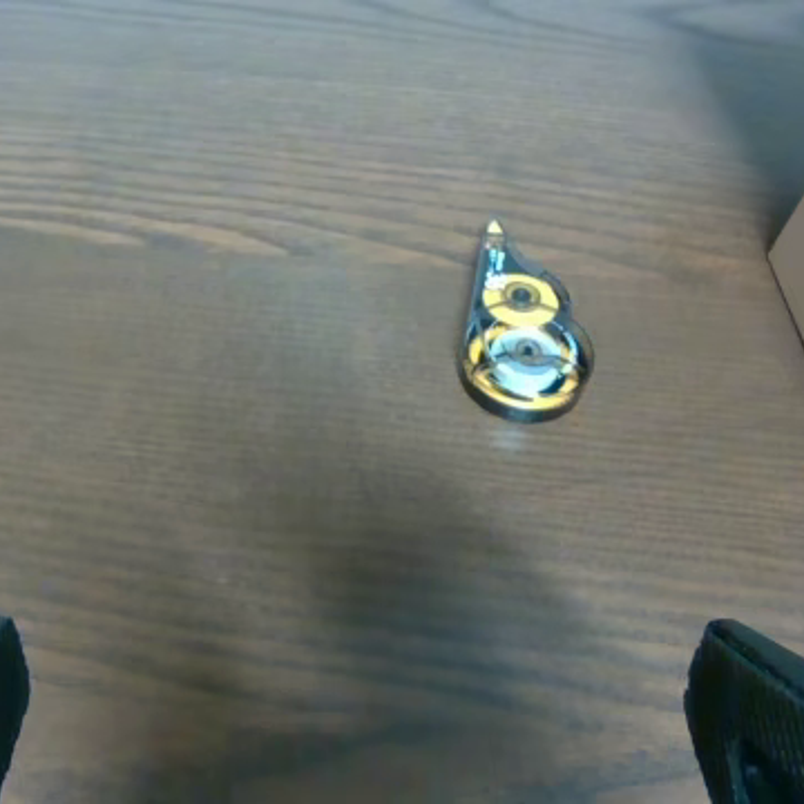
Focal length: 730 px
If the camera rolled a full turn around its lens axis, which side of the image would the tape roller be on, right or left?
right
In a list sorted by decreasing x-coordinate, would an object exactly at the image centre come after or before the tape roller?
after
